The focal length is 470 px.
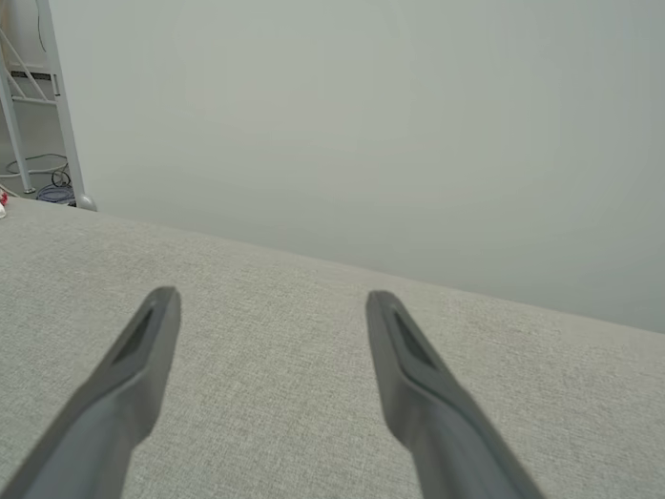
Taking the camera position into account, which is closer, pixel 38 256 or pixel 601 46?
pixel 38 256

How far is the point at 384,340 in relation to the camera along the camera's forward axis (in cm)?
9.6

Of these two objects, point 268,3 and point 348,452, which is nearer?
point 348,452

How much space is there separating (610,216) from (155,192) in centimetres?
63.7

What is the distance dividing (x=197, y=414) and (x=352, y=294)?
179mm

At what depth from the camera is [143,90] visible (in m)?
0.677

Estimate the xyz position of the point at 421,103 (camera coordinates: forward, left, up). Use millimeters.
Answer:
(579, -103, 172)

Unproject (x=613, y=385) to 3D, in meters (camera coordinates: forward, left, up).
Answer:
(0.339, -0.185, -0.092)

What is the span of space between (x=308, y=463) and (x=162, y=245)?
27.9cm

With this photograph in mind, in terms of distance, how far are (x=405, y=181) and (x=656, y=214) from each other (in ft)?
0.896

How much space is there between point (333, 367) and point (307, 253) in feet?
1.359

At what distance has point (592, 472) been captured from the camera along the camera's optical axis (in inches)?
10.60

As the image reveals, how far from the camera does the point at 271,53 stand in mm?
598

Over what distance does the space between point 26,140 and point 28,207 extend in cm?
170.3

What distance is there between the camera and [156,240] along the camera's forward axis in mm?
454

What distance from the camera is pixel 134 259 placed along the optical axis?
41.0 cm

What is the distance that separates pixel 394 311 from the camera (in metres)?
0.101

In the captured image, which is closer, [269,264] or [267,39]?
[269,264]

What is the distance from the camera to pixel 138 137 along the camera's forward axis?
719mm

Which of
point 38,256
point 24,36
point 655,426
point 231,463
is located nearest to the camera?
point 231,463

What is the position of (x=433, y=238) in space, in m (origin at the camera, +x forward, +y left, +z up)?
(0.651, -0.132, 0.014)

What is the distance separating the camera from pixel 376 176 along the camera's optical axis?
63.5 centimetres

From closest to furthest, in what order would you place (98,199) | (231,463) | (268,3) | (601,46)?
(231,463), (601,46), (268,3), (98,199)
